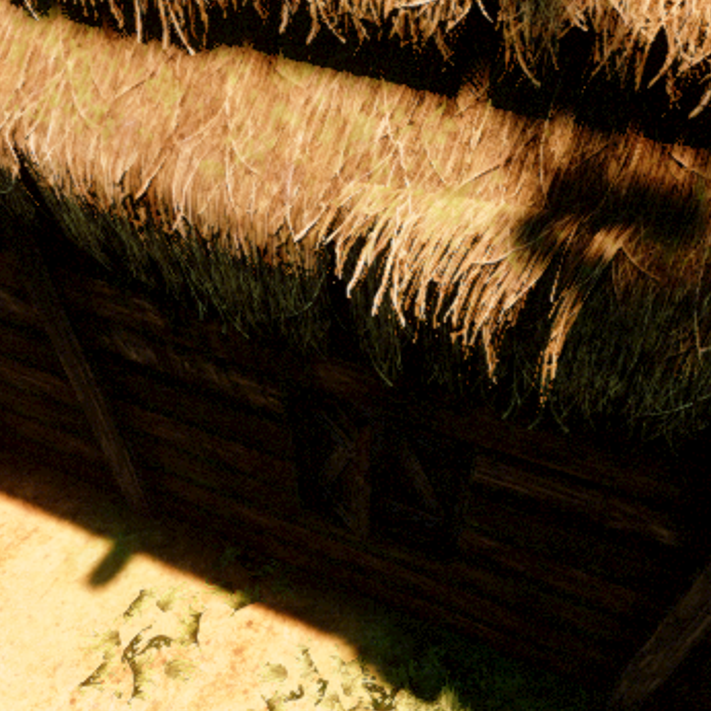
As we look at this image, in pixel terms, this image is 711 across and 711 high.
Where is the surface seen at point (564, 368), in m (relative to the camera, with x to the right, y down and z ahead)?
(0.74, 0.05, 2.24)

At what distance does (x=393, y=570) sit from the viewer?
451cm

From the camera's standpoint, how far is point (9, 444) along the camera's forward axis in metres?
6.06

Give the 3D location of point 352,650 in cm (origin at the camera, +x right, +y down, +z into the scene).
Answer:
(-1, 218, 468)

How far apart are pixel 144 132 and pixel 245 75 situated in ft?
1.45

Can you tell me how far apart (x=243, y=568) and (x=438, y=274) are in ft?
12.6

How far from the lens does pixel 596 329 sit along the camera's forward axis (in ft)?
6.86

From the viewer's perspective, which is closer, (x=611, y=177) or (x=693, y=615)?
(x=611, y=177)

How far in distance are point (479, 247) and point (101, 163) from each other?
5.04 feet

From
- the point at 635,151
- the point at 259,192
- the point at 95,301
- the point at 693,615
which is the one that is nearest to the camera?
the point at 635,151

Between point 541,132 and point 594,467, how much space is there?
1588 mm

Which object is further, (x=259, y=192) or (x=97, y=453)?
(x=97, y=453)

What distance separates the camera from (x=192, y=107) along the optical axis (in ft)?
8.55

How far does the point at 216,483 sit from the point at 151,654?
1.29 meters

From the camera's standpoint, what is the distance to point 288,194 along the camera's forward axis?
2.43 metres

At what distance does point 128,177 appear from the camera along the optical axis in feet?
8.72

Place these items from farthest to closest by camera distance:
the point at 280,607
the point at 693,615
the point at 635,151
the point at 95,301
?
the point at 280,607, the point at 95,301, the point at 693,615, the point at 635,151

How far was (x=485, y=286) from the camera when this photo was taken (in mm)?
2056

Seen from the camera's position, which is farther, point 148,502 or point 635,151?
point 148,502

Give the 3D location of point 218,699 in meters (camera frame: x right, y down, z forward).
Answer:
(-0.93, 2.40, 4.46)

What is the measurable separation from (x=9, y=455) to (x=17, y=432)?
1.57 ft

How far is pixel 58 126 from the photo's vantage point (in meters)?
2.77

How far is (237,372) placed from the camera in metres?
3.83
